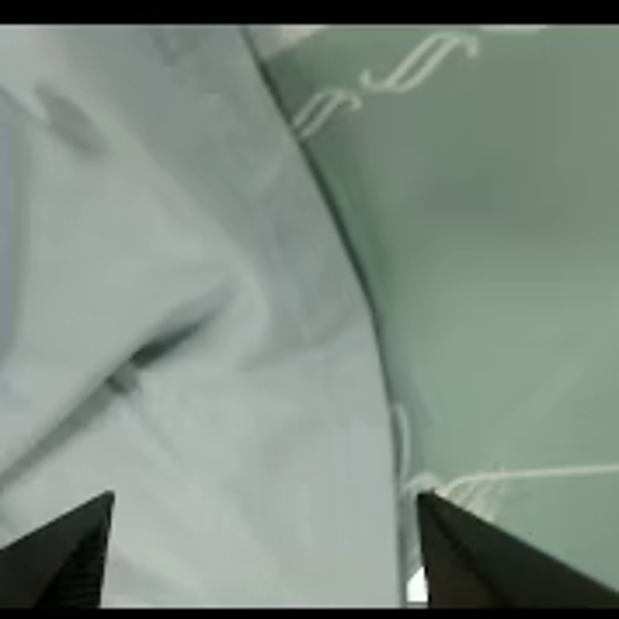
Query: Check whether the point at (x=370, y=370) lies at a greater depth than the point at (x=311, y=582).
Result: no
Query: I'd like the distance from the camera to the point at (x=401, y=318). A rough figure will do.
Result: 0.25 m
Query: Is the point at (x=530, y=585) less than 0.28 m out from the lens?
Result: yes
Query: please estimate depth for the point at (x=554, y=144)
A rough figure will do.
Result: 0.20 m
Query: what is distance of the point at (x=488, y=283) to the camera
A rough figure will do.
Result: 0.23 m
Query: Estimate how far from the lens the point at (x=67, y=321) is. A rough figure will do.
Result: 0.33 m
